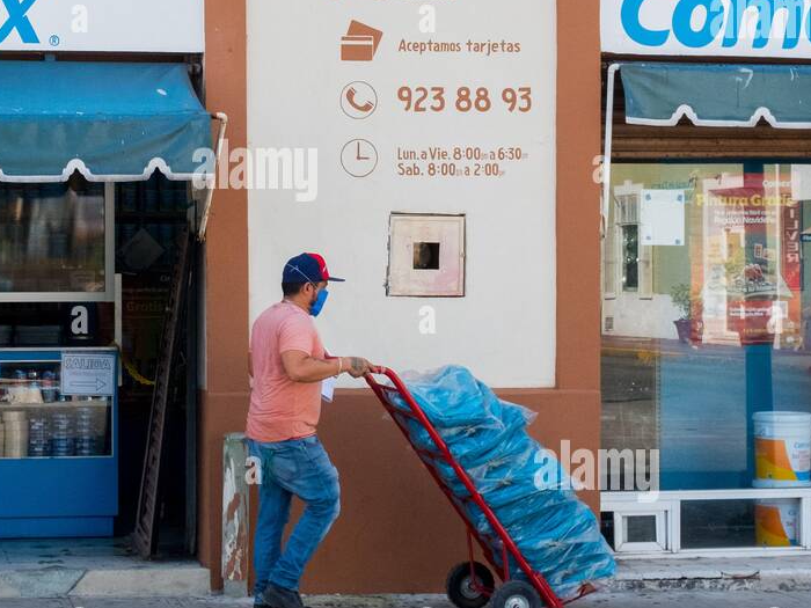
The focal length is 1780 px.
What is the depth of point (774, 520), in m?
10.578
